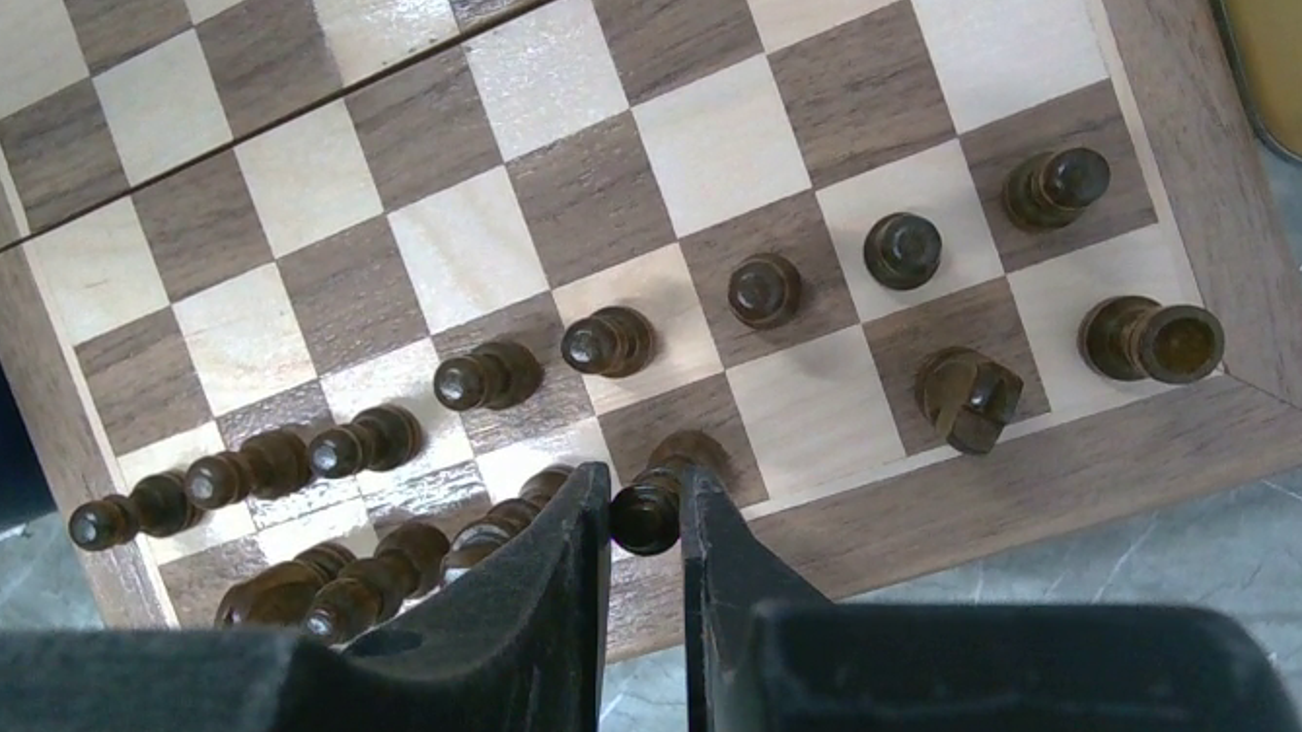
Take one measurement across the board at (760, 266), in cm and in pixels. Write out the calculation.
Actual span ~ 28.7 cm
Opposite edges: (47, 471), (1243, 128)
Apparent span = sqrt((1243 - 47)**2 + (471 - 128)**2) = 1244 px
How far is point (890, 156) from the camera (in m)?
0.174
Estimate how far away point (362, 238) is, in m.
0.195
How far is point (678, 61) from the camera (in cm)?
17.9
